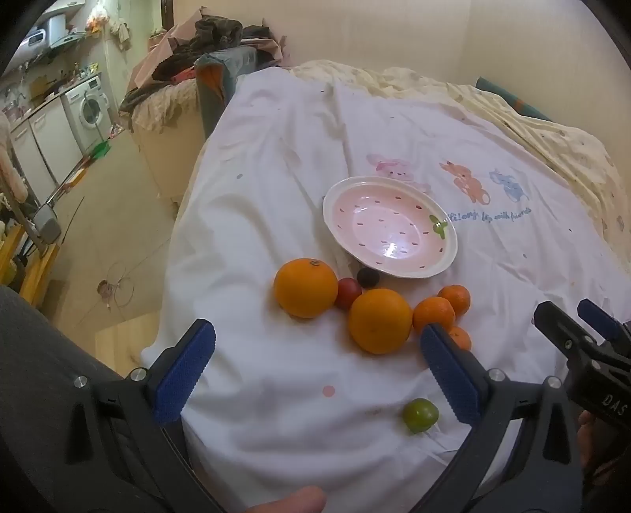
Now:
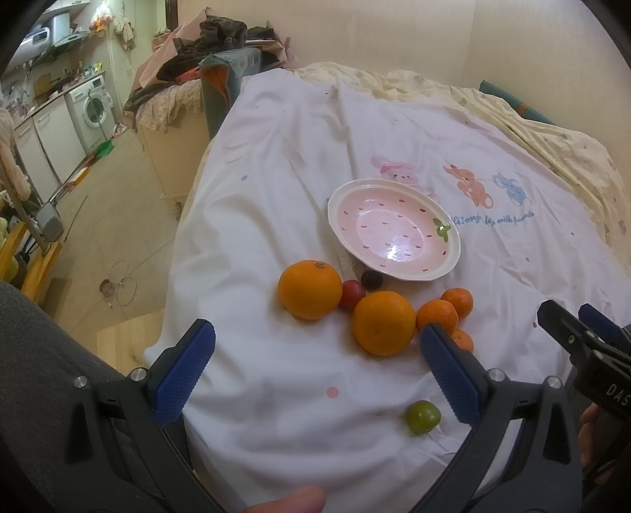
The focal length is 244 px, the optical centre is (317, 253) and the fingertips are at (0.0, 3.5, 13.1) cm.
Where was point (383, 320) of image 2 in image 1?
[380, 318]
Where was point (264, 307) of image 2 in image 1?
[259, 306]
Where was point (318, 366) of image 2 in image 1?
[313, 365]
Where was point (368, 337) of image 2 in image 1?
[364, 335]
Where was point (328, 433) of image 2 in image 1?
[325, 433]
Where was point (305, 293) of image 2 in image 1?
[300, 292]
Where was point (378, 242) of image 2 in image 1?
[374, 239]
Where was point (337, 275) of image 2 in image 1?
[333, 273]
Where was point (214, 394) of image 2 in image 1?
[210, 394]
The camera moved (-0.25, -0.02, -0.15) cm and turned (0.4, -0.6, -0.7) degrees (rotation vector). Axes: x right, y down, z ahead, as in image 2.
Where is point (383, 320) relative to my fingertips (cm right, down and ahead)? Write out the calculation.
Match in image 1: (380, 318)
Lens distortion: small
With the camera's turn undone = (380, 318) rotated by (-0.4, 0.6, 0.7) degrees = (382, 321)
Shift in x = 382 − 383 = -1 px, too small to triangulate
Depth by eye ≈ 20.9 cm
Right of the camera ≈ 6.0 cm
Down from the camera ≈ 6.1 cm
Offset = (right, down, depth) − fingertips = (6.0, 6.1, 20.9) − (0.0, 3.5, 13.1) = (6.0, 2.6, 7.8) cm
Is that point where the fingertips would close? no
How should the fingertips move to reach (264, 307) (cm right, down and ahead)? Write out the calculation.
Match in image 1: (259, 306)
Lens distortion: small
With the camera's turn undone = (259, 306) rotated by (-0.4, 0.6, 0.7) degrees = (261, 307)
Shift in x = 261 − 264 = -3 px, too small to triangulate
Depth by eye ≈ 23.3 cm
Right of the camera ≈ -5.2 cm
Down from the camera ≈ 5.3 cm
Offset = (right, down, depth) − fingertips = (-5.2, 5.3, 23.3) − (0.0, 3.5, 13.1) = (-5.2, 1.8, 10.2) cm
Is that point where the fingertips would close? no
